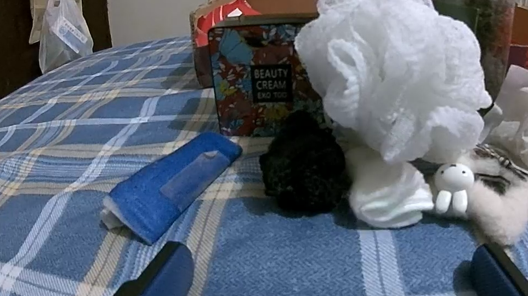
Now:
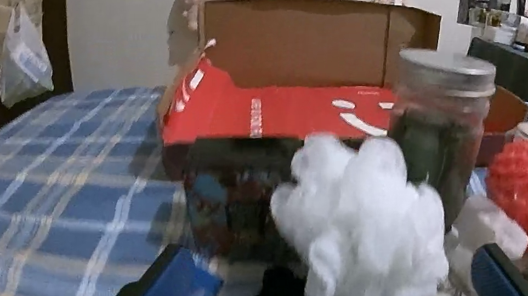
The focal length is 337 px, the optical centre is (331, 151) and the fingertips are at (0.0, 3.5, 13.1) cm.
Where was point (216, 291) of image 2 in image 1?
[233, 159]
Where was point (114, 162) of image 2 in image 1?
[148, 81]
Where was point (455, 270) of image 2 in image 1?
[501, 141]
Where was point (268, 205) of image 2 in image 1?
[293, 51]
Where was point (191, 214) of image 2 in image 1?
[214, 82]
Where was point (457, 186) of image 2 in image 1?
[496, 65]
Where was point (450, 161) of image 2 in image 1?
[485, 33]
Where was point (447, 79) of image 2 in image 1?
out of view
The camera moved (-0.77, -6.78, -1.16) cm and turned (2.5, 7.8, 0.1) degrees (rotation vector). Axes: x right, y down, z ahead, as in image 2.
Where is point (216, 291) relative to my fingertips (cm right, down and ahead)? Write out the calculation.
Same point in image 1: (233, 159)
Lens distortion: too large to triangulate
Depth by eye ≈ 17.0 cm
Right of the camera ≈ -6.5 cm
Down from the camera ≈ 7.9 cm
From the fingertips = (right, down, depth) − fingertips = (-6.5, 7.9, 17.0) − (0.0, 3.5, 13.1) = (-6.5, 4.4, 3.9) cm
Would the fingertips close on that exact spot? no
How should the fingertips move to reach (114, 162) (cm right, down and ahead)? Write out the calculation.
Same point in image 1: (148, 81)
Lens distortion: too large to triangulate
Depth by eye ≈ 28.2 cm
Right of the camera ≈ -21.4 cm
Down from the camera ≈ 1.2 cm
From the fingertips = (right, down, depth) − fingertips = (-21.4, 1.2, 28.2) − (0.0, 3.5, 13.1) = (-21.4, -2.3, 15.1) cm
Would the fingertips close on that exact spot? no
